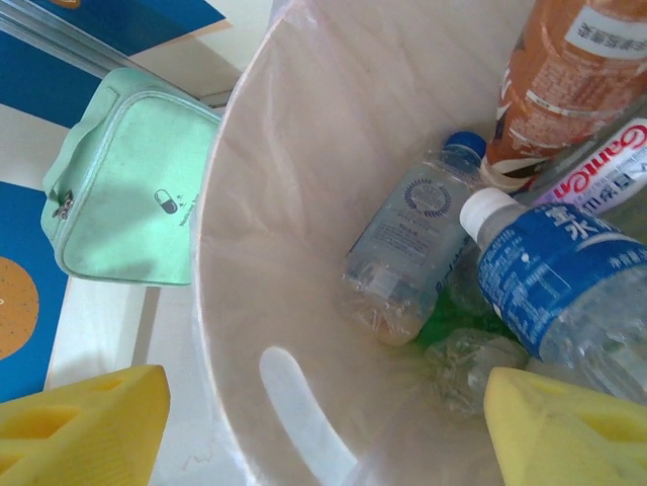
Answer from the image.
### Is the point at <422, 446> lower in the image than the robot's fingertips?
yes

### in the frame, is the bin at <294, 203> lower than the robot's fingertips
no

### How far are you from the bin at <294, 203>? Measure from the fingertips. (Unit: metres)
0.150 metres

